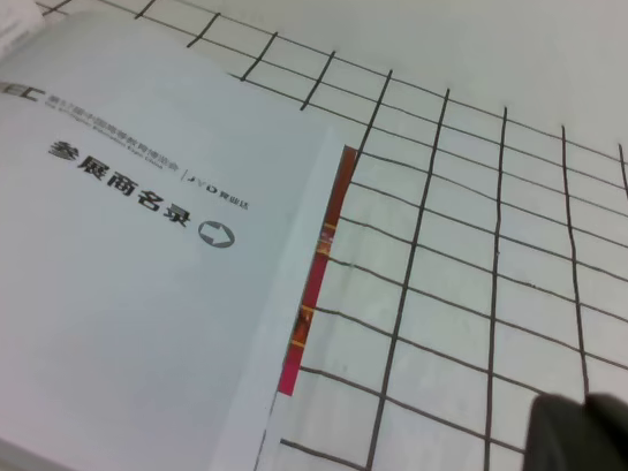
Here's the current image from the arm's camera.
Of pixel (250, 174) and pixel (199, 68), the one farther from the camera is pixel (199, 68).
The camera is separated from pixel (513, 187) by 48 centimeters.
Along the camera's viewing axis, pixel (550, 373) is 35 centimeters out.
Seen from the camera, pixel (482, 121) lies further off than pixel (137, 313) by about 25 centimeters.
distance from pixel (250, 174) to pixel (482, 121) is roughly 23 centimeters
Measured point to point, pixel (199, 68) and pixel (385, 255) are 19 centimeters apart.
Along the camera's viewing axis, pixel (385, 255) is 38 centimeters out.
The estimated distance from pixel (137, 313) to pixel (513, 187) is 29 centimeters.
